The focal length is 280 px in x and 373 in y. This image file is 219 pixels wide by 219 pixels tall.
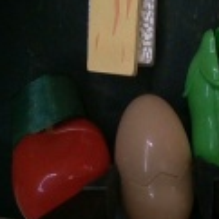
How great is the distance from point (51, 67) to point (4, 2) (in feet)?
0.161

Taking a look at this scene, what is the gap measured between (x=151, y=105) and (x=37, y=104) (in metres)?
0.065

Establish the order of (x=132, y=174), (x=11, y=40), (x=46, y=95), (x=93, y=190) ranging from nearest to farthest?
(x=93, y=190) → (x=132, y=174) → (x=46, y=95) → (x=11, y=40)

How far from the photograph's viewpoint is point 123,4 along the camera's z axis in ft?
0.501

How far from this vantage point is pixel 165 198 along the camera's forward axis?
0.133m

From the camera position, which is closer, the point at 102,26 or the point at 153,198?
the point at 153,198

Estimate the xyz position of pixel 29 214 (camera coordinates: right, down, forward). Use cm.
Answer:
(-4.2, 4.2, 15.2)

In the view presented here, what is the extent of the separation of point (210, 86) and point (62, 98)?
0.084 meters

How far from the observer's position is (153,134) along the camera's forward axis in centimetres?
13.7

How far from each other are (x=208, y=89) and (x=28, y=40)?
12.6 centimetres

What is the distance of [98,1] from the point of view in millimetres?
156

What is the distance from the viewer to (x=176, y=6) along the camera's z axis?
17.9cm

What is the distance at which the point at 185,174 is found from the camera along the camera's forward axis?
0.137 metres

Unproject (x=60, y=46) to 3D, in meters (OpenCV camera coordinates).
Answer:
(-0.033, -0.032, 0.198)

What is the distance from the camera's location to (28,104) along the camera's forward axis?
165mm

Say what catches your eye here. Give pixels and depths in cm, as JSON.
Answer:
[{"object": "green cap", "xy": [47, 104], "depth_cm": 16.4}, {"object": "egg", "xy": [153, 165], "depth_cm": 13.4}]

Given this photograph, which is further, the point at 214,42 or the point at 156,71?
the point at 156,71

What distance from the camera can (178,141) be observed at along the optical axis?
13.9 centimetres
